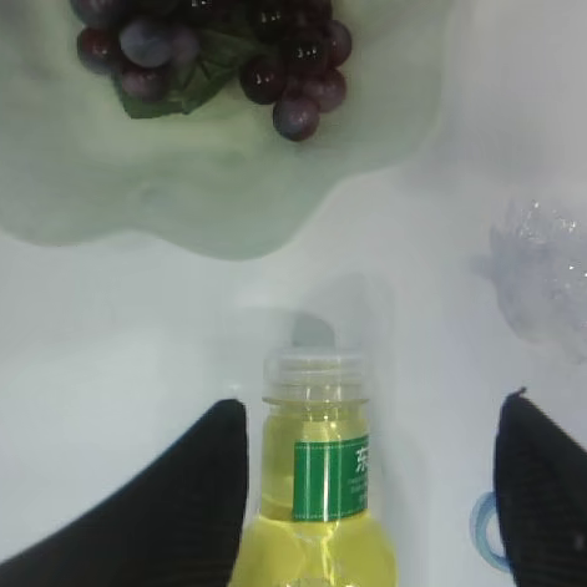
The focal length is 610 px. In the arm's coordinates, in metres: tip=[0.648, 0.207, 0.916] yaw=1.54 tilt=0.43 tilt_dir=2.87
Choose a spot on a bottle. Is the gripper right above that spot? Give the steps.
Bottle: at (315, 542)
Where the gripper would land: (340, 382)
Error right in the picture ≈ -0.007 m
Error up in the picture ≈ -0.052 m
Picture right, in the arm's axes = (cos(yaw), sin(yaw)) = (cos(1.54), sin(1.54)) = (0.031, 1.000)
Picture up, in the arm's axes = (-sin(yaw), cos(yaw)) = (-1.000, 0.031)
Move = error right × picture right + error up × picture up = -0.007 × (0.031, 1.000) + (-0.052) × (-1.000, 0.031) = (0.052, -0.009) m
Goal = tip + move = (0.648, 0.207) + (0.052, -0.009) = (0.700, 0.198) m
Length of the move = √(0.052² + (-0.009)²) = 0.053 m
Lined up (within 0.02 m)? 0.053 ≥ 0.02, so no
